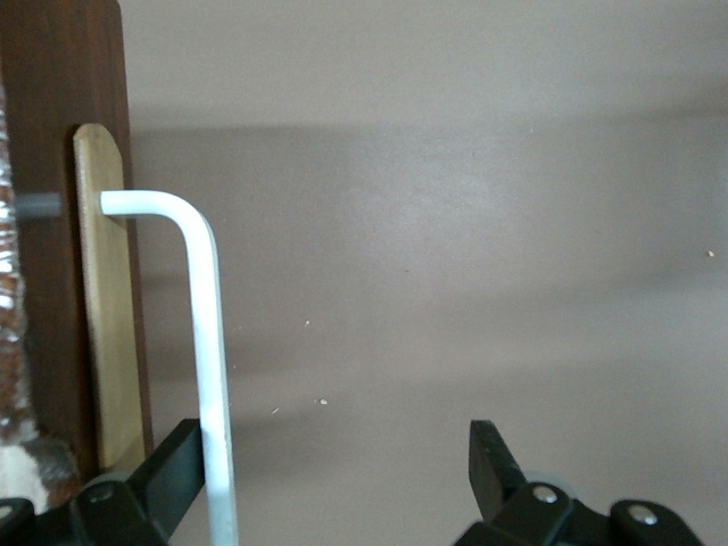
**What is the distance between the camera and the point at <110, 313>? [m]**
0.138 meters

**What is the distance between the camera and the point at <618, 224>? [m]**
0.331 meters

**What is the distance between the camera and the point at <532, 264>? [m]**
0.321 meters

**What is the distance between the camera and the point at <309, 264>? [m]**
0.297 meters

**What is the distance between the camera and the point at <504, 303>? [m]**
0.318 meters

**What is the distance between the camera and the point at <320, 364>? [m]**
0.299 meters

